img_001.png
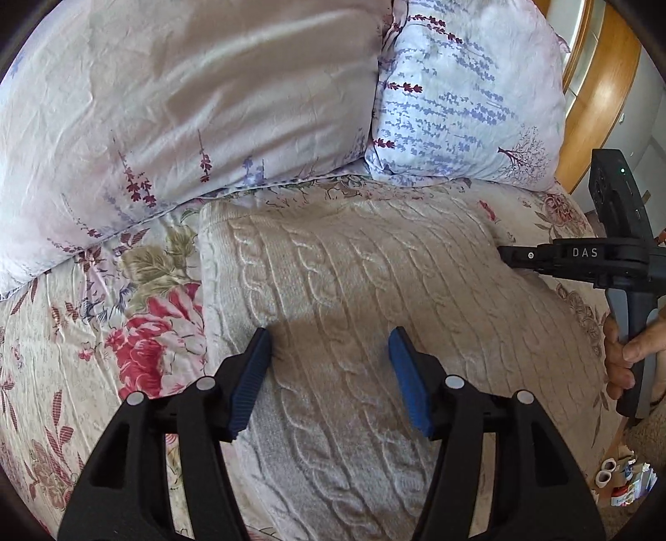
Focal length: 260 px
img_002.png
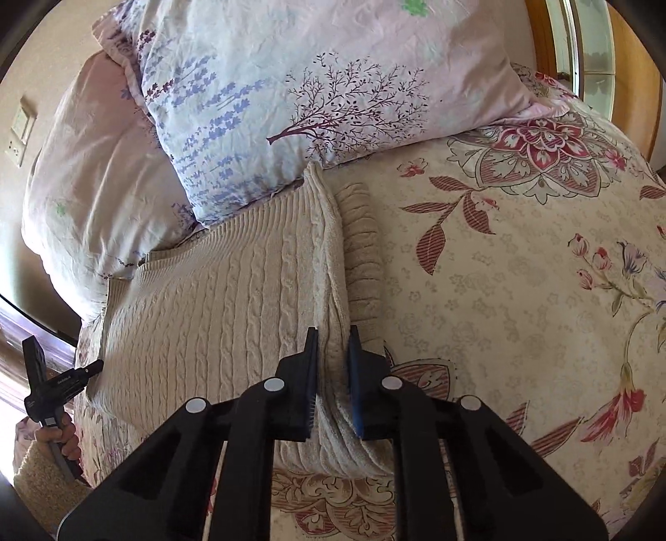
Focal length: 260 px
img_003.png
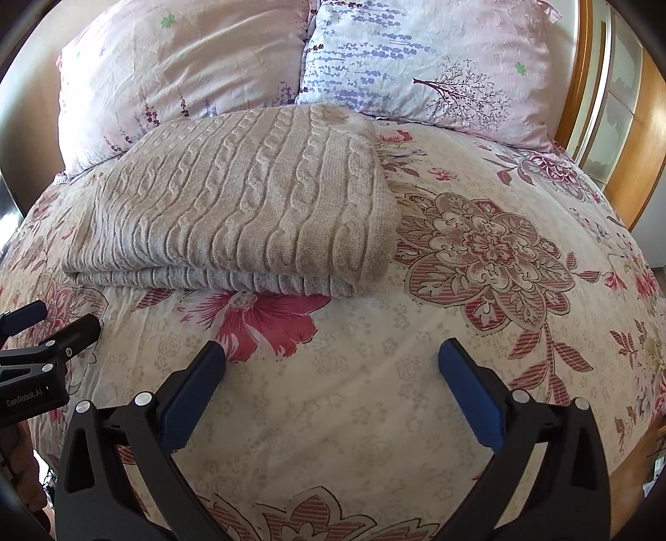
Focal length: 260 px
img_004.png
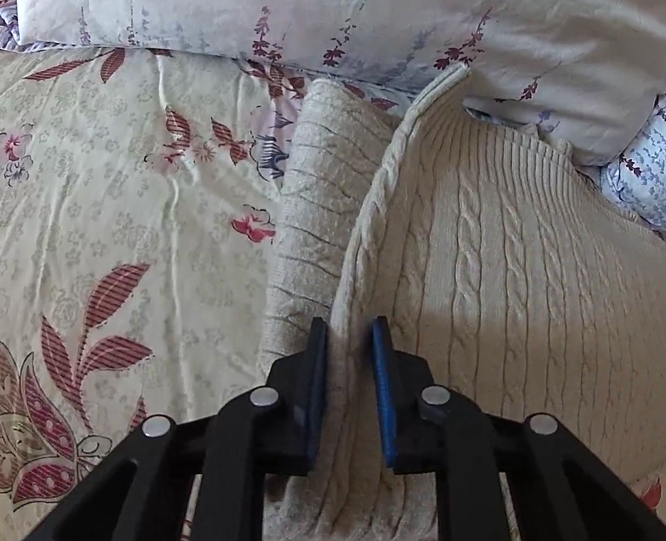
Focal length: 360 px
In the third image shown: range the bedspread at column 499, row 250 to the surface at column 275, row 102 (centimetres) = 33.8
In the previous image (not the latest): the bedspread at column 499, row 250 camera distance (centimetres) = 15.6
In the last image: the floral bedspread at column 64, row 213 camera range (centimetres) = 12.6
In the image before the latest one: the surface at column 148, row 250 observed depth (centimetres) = 11.2
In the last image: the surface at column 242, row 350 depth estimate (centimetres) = 13.2
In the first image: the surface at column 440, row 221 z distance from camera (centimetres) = 17.9
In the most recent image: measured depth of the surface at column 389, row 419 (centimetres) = 7.7
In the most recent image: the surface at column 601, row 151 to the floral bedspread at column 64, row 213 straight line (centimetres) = 36.4
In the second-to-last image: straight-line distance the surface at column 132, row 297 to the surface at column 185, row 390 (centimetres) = 10.4
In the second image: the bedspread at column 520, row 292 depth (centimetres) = 12.0
